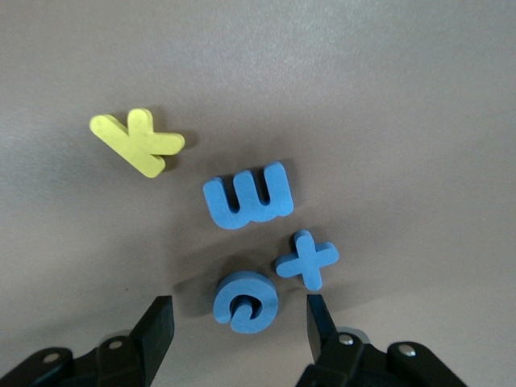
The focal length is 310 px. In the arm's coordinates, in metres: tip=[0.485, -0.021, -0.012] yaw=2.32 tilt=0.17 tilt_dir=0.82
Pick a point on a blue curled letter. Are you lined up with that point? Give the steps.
Blue curled letter: at (244, 288)
Where the gripper would land: (239, 308)
Gap right in the image ≈ 0.004 m
Gap up in the image ≈ 0.020 m
Image right, in the arm's axes = (cos(yaw), sin(yaw)) = (cos(2.32), sin(2.32)) = (-0.681, 0.732)
Image up, in the arm's axes = (-sin(yaw), cos(yaw)) = (-0.732, -0.681)
Move = gap right × image right + gap up × image up = 0.004 × (-0.681, 0.732) + 0.020 × (-0.732, -0.681) = (-0.017, -0.011) m
New position = tip + move = (0.485, -0.021) + (-0.017, -0.011) = (0.468, -0.032) m
Length of the move = √((-0.017)² + (-0.011)²) = 0.02025 m
Lined up (within 0.02 m)? 0.02025 ≥ 0.02, so no
